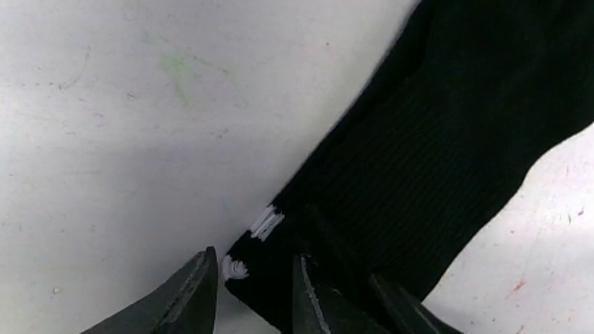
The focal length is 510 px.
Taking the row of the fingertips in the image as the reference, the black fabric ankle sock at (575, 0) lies above it.
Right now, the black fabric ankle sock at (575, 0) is 132 mm from the gripper tips.
